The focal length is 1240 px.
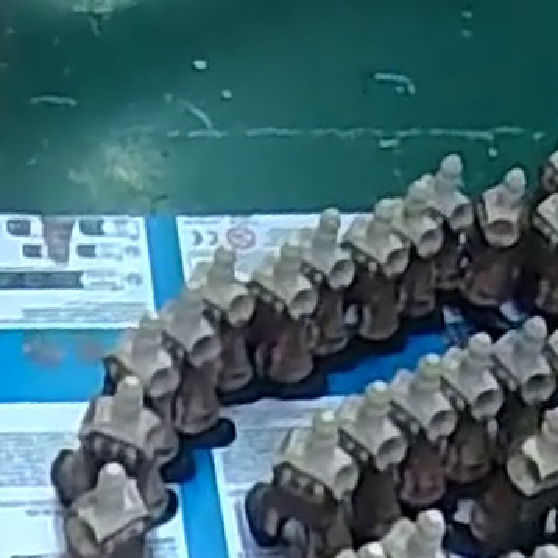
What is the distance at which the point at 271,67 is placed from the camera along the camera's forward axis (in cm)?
55.8

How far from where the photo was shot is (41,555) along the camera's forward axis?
1.185 feet

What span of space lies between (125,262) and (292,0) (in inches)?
8.74

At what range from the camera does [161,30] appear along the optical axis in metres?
0.58

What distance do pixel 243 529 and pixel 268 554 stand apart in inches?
0.44

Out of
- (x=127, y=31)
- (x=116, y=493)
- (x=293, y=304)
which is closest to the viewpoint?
(x=116, y=493)

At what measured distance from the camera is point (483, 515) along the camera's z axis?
1.233ft

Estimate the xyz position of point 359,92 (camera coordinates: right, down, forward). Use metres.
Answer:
(0.035, -0.081, 0.541)

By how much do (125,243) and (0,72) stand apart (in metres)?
0.12

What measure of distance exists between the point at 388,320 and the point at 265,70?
17.6 cm

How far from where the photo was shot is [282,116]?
522 millimetres

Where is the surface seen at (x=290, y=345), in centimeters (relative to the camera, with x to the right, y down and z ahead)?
(0.4, 2.1, 40.0)

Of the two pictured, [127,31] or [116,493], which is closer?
[116,493]

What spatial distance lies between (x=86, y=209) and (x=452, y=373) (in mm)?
162

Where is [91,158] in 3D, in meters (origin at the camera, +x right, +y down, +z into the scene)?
(-0.074, -0.048, 0.486)

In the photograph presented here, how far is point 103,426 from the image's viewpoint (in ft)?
1.12

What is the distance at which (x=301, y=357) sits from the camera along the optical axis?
0.41 metres

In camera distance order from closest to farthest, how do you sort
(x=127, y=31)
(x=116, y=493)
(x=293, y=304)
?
(x=116, y=493)
(x=293, y=304)
(x=127, y=31)

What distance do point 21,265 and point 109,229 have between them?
37 millimetres

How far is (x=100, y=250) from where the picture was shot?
449 millimetres

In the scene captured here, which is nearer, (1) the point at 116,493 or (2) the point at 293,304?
(1) the point at 116,493

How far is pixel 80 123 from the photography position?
501 mm
